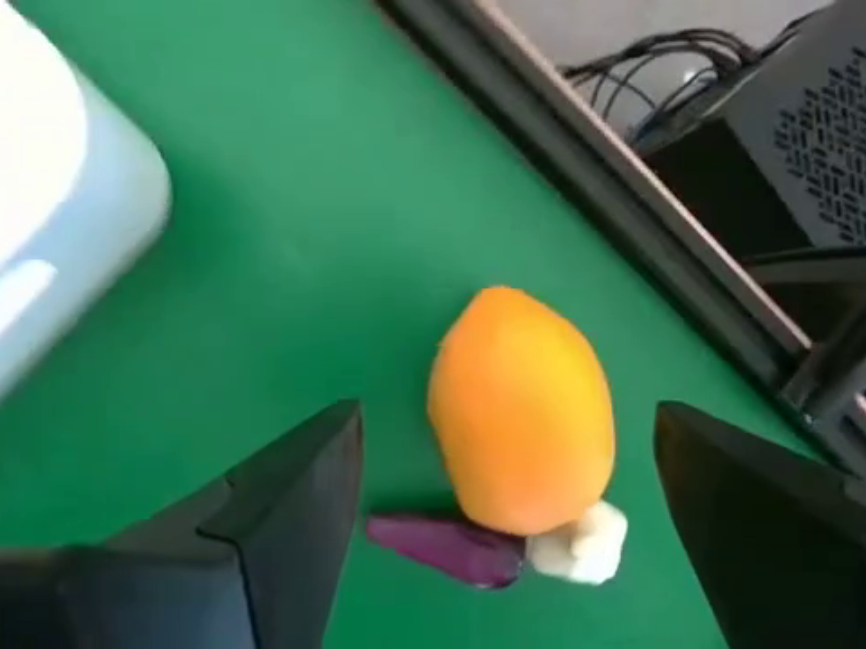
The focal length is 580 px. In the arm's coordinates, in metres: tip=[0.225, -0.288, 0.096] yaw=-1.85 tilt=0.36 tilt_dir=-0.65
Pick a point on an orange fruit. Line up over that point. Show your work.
Orange fruit: at (520, 429)
Spot straight below the gripper: (469, 390)
Error right in the image ≈ 0.013 m
Error up in the image ≈ -0.011 m
Image right, in the arm's axes = (cos(yaw), sin(yaw)) = (cos(-1.85), sin(-1.85)) = (-0.276, -0.961)
Image up, in the arm's axes = (-sin(yaw), cos(yaw)) = (0.961, -0.276)
Move = error right × image right + error up × image up = 0.013 × (-0.276, -0.961) + (-0.011) × (0.961, -0.276) = (-0.014, -0.009) m
Goal = tip + move = (0.225, -0.288) + (-0.014, -0.009) = (0.211, -0.297) m
Distance to move = √((-0.014)² + (-0.009)²) = 0.017 m
Already lined up (within 0.02 m)? 0.017 < 0.02, so yes
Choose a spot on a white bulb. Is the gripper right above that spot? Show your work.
White bulb: at (578, 545)
Spot straight below the gripper: (469, 390)
Error right in the image ≈ 0.036 m
Error up in the image ≈ -0.051 m
Image right, in the arm's axes = (cos(yaw), sin(yaw)) = (cos(-1.85), sin(-1.85)) = (-0.276, -0.961)
Image up, in the arm's axes = (-sin(yaw), cos(yaw)) = (0.961, -0.276)
Move = error right × image right + error up × image up = 0.036 × (-0.276, -0.961) + (-0.051) × (0.961, -0.276) = (-0.059, -0.021) m
Goal = tip + move = (0.225, -0.288) + (-0.059, -0.021) = (0.166, -0.309) m
Distance to move = √((-0.059)² + (-0.021)²) = 0.063 m
Lined up (within 0.02 m)? 0.063 ≥ 0.02, so no
